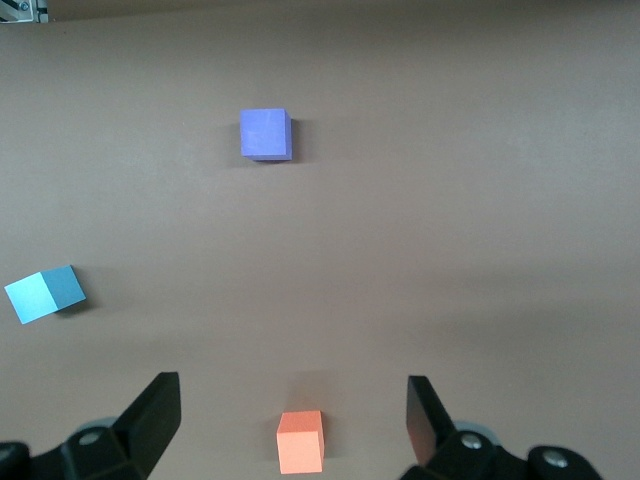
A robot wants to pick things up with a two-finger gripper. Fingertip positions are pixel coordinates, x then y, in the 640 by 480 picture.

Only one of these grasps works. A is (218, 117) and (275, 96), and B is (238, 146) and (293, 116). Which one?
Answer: B

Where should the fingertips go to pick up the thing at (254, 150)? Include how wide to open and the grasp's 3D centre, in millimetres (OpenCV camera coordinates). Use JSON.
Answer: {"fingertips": [[239, 136], [296, 136]], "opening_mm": 80, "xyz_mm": [-76, -146, 536]}

